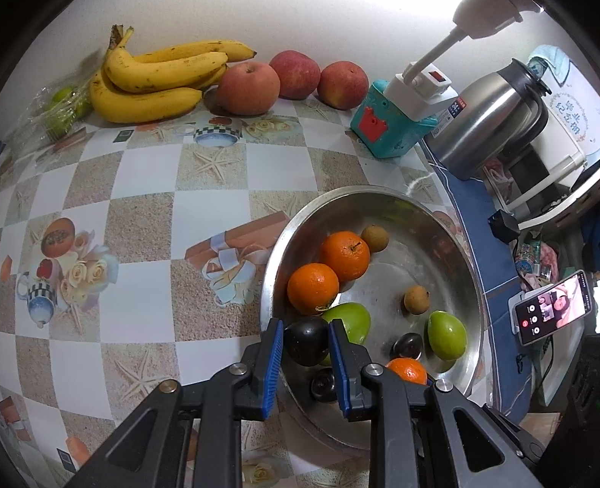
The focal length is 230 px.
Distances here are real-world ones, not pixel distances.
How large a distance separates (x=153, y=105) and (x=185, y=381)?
0.272m

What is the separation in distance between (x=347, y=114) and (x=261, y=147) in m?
0.169

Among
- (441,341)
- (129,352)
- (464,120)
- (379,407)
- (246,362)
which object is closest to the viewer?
(379,407)

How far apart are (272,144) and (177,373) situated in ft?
0.755

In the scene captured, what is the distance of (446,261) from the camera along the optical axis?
22.4 cm

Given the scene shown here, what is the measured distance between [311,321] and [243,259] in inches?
3.23

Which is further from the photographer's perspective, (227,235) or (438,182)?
(438,182)

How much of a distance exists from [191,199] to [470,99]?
43.7 cm

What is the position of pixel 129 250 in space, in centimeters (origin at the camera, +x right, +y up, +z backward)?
(-13.8, -0.2, -15.2)

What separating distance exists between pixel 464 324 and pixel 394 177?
0.198 meters

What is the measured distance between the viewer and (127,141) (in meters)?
0.186

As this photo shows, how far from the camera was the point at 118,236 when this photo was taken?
15.3 centimetres

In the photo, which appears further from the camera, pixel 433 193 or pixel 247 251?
pixel 433 193

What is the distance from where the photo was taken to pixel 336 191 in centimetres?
19.0

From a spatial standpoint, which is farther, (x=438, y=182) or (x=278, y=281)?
(x=438, y=182)

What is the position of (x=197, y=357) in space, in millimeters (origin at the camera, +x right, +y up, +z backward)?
(-73, -78, -139)

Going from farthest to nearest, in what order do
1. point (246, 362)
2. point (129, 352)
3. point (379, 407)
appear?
point (129, 352)
point (246, 362)
point (379, 407)

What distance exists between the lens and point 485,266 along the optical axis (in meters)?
0.277

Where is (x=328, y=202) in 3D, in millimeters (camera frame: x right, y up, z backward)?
(23, 33, -183)

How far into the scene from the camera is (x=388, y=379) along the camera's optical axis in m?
0.066

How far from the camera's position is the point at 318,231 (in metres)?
0.188

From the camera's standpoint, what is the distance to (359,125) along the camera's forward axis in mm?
274

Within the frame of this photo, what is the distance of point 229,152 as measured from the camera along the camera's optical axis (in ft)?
0.702
